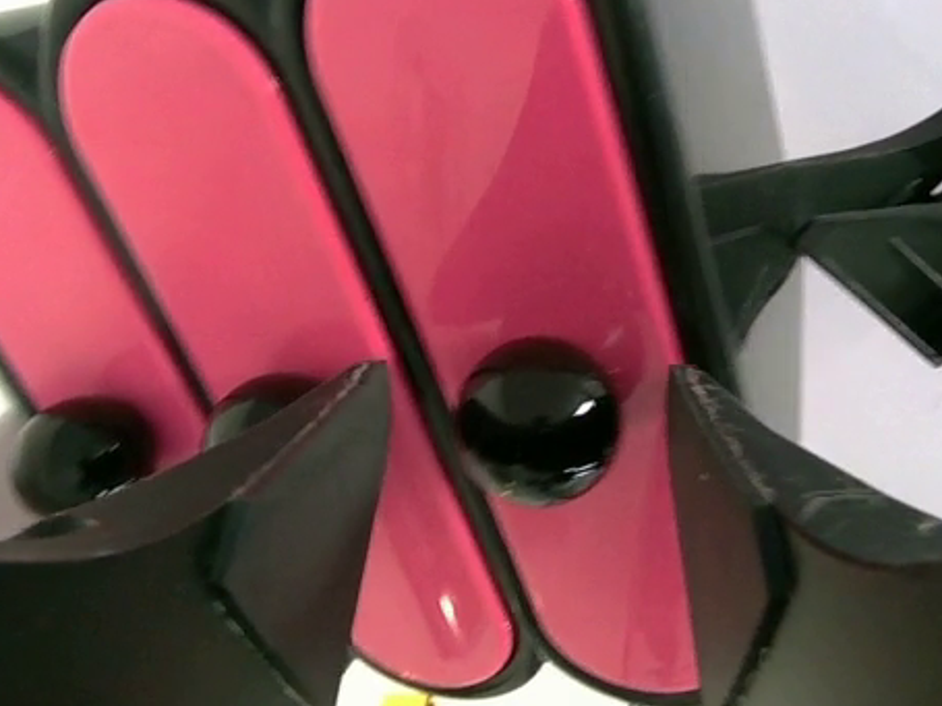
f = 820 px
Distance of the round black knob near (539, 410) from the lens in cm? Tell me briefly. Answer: The distance from the camera to the round black knob near (539, 410) is 14.3 cm.
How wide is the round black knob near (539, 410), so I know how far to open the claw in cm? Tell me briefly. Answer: In reality, the round black knob near (539, 410) is 2.9 cm wide.
